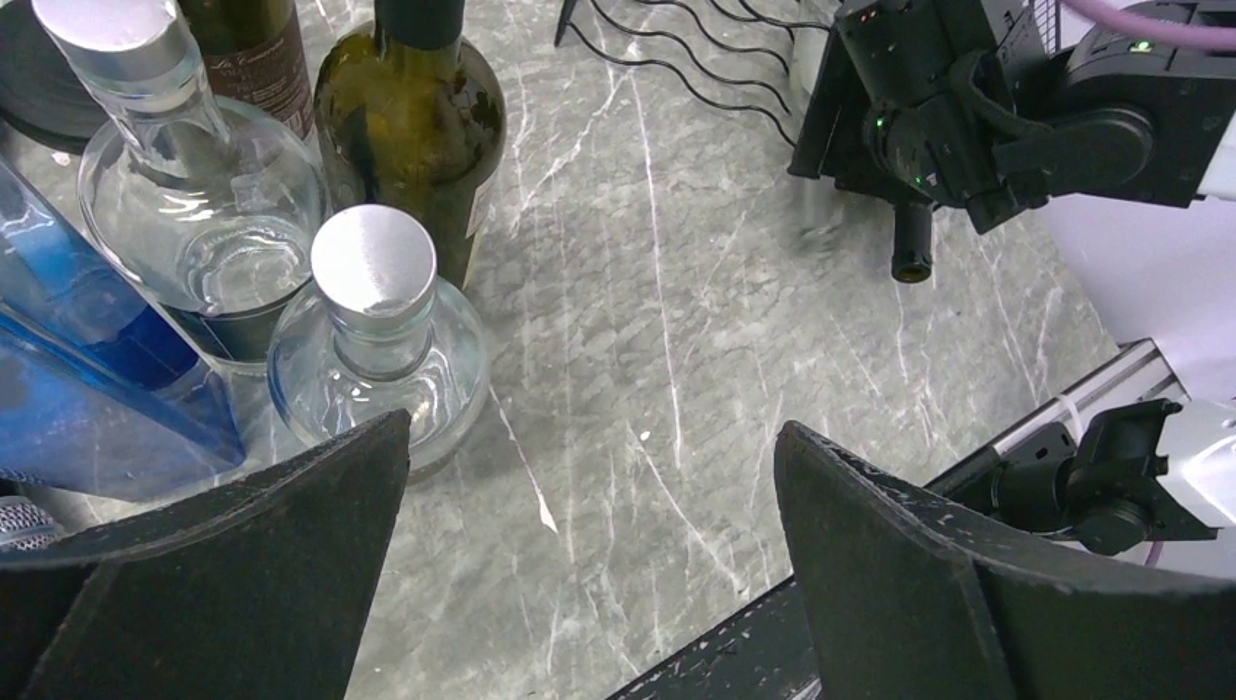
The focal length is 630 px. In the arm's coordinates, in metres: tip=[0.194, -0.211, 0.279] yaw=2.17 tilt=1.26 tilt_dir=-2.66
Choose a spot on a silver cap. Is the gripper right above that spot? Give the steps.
Silver cap: pixel (370, 255)
Where the gripper would land: (457, 524)
Gap right in the image ≈ -0.055 m
Gap up in the image ≈ 0.049 m
Image right, in the arm's axes = (cos(yaw), sin(yaw)) = (cos(2.17), sin(2.17)) = (-0.564, 0.826)
Image up, in the arm's axes = (-sin(yaw), cos(yaw)) = (-0.826, -0.564)
Move = gap right · image right + gap up · image up = -0.055 · (-0.564, 0.826) + 0.049 · (-0.826, -0.564) = (-0.009, -0.073) m
Target = tip + move = (0.194, -0.211) + (-0.009, -0.073) = (0.185, -0.284) m
Length of the move = √((-0.009)² + (-0.073)²) = 0.074 m
Lined up (within 0.02 m)? 0.074 ≥ 0.02, so no
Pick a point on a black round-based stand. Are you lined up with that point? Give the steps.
Black round-based stand: pixel (48, 108)
Where the gripper would land: (457, 524)
Gap right in the image ≈ -0.259 m
Gap up in the image ≈ 0.223 m
Image right, in the arm's axes = (cos(yaw), sin(yaw)) = (cos(2.17), sin(2.17)) = (-0.564, 0.826)
Image up, in the arm's axes = (-sin(yaw), cos(yaw)) = (-0.826, -0.564)
Move = gap right · image right + gap up · image up = -0.259 · (-0.564, 0.826) + 0.223 · (-0.826, -0.564) = (-0.038, -0.340) m
Target = tip + move = (0.194, -0.211) + (-0.038, -0.340) = (0.156, -0.551) m
Length of the move = √((-0.038)² + (-0.340)²) = 0.342 m
Lined up (within 0.02 m)? 0.342 ≥ 0.02, so no
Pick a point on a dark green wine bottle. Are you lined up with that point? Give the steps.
Dark green wine bottle: pixel (247, 29)
Where the gripper would land: (457, 524)
Gap right in the image ≈ -0.122 m
Gap up in the image ≈ 0.178 m
Image right, in the arm's axes = (cos(yaw), sin(yaw)) = (cos(2.17), sin(2.17)) = (-0.564, 0.826)
Image up, in the arm's axes = (-sin(yaw), cos(yaw)) = (-0.826, -0.564)
Move = gap right · image right + gap up · image up = -0.122 · (-0.564, 0.826) + 0.178 · (-0.826, -0.564) = (-0.078, -0.201) m
Target = tip + move = (0.194, -0.211) + (-0.078, -0.201) = (0.116, -0.412) m
Length of the move = √((-0.078)² + (-0.201)²) = 0.216 m
Lined up (within 0.02 m)? 0.216 ≥ 0.02, so no
